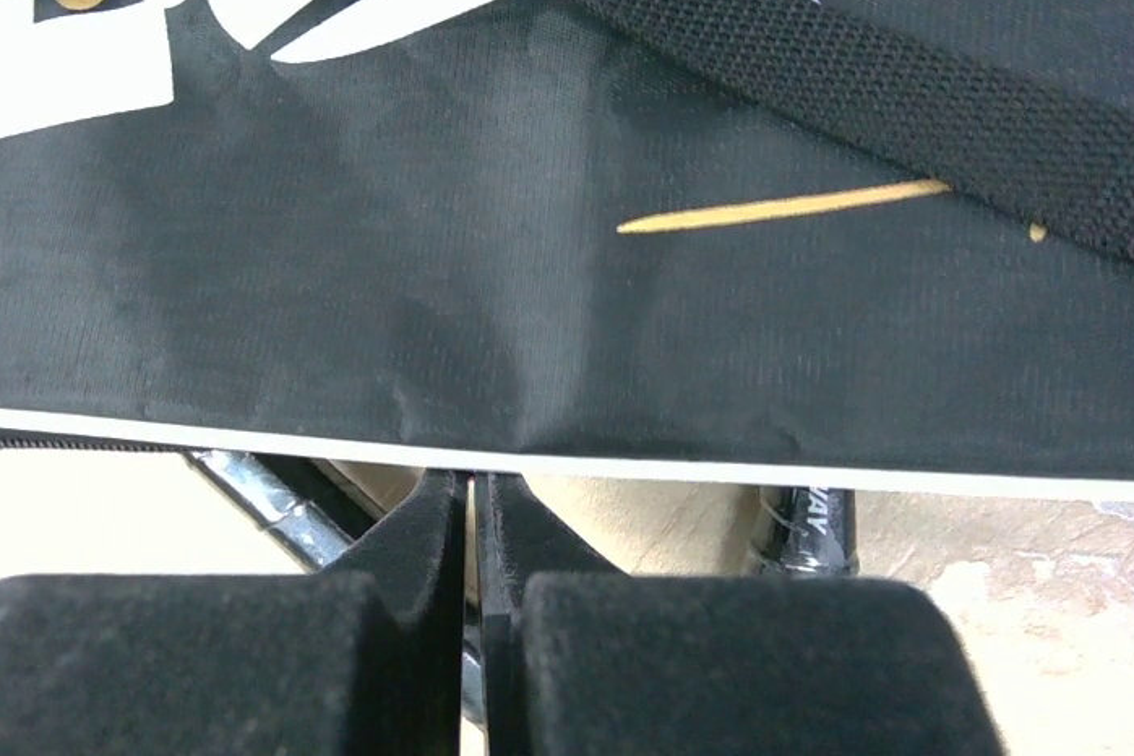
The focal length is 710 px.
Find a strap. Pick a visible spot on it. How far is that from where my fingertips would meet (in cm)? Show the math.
Where the fingertips would meet: pixel (471, 450), depth ≈ 15.0 cm
Strap: pixel (1030, 146), depth ≈ 11.0 cm
Ahead = object depth − fingertip depth = 11.0 − 15.0 = -4.0 cm
Right of the fingertips ≈ 8.9 cm
Down from the fingertips ≈ -5.2 cm
Distance = √(ahead² + right² + down²) = √((-4.0)² + 8.9² + (-5.2)²) = 11.1 cm
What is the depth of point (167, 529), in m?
0.23
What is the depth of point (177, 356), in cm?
13.0
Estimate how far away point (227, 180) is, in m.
0.14
